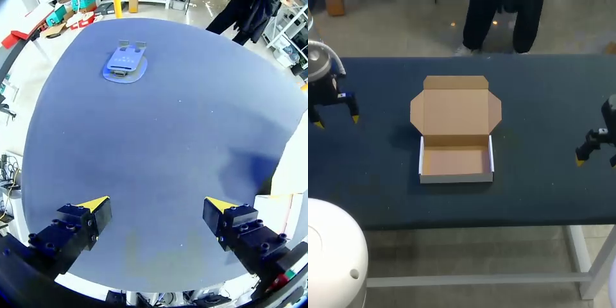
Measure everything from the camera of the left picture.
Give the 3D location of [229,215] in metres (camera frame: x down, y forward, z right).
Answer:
(0.038, 0.067, 0.046)

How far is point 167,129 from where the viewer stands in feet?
0.702

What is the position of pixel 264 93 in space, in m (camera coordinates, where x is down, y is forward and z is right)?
(-0.156, 0.238, 0.285)

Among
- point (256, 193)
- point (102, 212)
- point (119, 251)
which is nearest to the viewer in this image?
point (102, 212)

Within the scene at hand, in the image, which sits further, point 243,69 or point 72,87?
point 243,69

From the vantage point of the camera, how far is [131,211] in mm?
198

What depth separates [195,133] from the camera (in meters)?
0.216

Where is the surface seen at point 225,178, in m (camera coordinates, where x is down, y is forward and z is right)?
(0.044, 0.211, 0.124)

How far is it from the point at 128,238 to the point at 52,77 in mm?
372

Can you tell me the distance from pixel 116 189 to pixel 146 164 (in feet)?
0.202

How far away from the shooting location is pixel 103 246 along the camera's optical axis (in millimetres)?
188

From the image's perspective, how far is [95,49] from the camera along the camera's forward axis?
0.224 meters

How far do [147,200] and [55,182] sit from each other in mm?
172

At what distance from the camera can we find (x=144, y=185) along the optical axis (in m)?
0.203

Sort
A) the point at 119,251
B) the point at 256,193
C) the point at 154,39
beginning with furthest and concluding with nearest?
1. the point at 154,39
2. the point at 256,193
3. the point at 119,251

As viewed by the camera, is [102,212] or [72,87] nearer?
[102,212]

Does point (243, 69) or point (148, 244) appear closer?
point (148, 244)

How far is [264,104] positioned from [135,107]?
306 mm

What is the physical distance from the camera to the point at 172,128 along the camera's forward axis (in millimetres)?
215

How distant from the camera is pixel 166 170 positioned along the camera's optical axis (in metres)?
0.207

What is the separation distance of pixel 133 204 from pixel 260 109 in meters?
0.336

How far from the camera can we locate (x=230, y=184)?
21.0cm

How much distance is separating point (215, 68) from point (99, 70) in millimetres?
248
